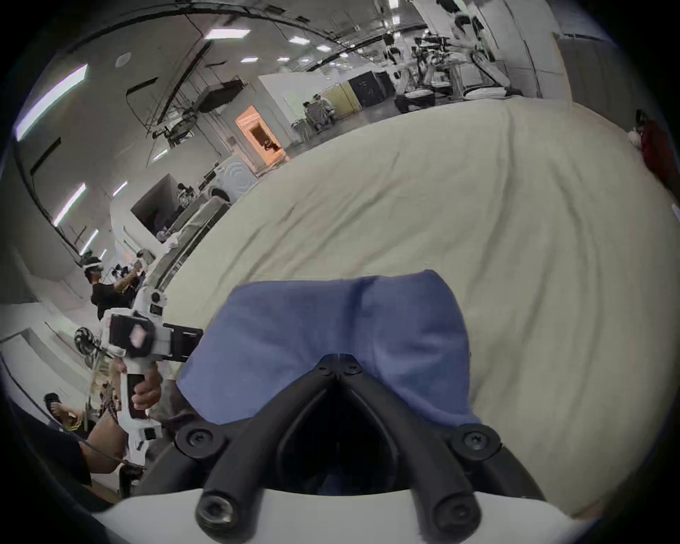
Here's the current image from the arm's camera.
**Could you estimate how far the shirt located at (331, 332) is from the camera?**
14.7 centimetres

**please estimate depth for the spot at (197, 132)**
518.5 centimetres

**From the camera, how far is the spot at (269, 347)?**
16.0 centimetres

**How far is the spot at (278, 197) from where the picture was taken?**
57.2 centimetres

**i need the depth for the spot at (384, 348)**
12.2 centimetres

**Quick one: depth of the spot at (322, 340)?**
14.7 centimetres

